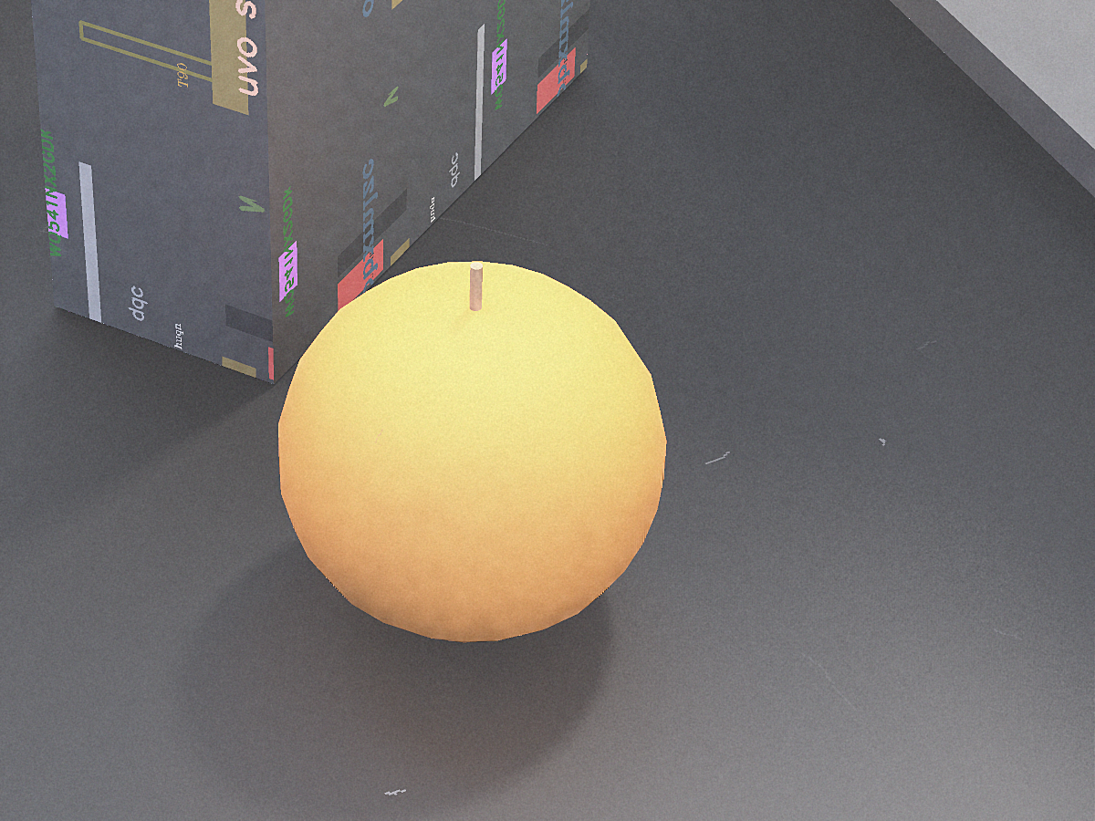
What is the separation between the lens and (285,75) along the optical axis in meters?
0.686

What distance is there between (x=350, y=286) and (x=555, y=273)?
0.052 meters

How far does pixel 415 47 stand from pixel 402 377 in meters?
0.143

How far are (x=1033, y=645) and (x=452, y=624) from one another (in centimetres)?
12.6

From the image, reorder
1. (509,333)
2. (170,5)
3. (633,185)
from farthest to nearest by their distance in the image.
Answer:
(633,185) > (170,5) > (509,333)

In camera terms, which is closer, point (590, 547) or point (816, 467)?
point (590, 547)

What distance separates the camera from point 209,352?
2.408 ft

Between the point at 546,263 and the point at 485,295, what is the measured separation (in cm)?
13.8

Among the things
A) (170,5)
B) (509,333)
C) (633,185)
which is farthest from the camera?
(633,185)

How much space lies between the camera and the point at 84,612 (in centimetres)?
66.7

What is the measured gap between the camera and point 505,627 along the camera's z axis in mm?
638

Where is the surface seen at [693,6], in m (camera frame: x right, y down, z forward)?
(0.040, -0.111, 0.870)

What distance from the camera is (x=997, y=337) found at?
2.477ft

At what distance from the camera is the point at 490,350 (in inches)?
24.55

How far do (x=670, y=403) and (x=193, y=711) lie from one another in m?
0.146

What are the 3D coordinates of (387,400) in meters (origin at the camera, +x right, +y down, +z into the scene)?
(-0.031, -0.002, 0.621)

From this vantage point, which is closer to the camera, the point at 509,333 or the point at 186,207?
the point at 509,333

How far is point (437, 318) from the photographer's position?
0.630 m

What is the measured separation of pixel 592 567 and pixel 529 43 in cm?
21.0

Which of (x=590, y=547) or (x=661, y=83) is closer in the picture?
(x=590, y=547)

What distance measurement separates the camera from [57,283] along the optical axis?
746 millimetres

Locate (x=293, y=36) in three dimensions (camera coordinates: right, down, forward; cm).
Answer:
(-5.5, -8.1, 68.4)

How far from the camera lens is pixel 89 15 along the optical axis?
0.693 m
